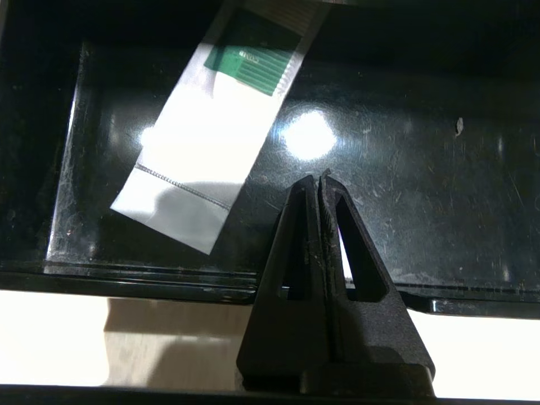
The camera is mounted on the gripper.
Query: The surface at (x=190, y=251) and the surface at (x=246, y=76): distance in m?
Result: 0.075
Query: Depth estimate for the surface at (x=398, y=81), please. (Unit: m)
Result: 0.155
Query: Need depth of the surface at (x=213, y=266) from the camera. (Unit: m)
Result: 0.143
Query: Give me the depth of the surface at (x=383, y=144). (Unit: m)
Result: 0.153
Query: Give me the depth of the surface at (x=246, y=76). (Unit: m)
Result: 0.153
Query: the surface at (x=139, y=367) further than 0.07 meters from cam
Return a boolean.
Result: true
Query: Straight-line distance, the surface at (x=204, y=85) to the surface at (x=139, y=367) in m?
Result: 0.112
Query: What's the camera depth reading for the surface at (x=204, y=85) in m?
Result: 0.152
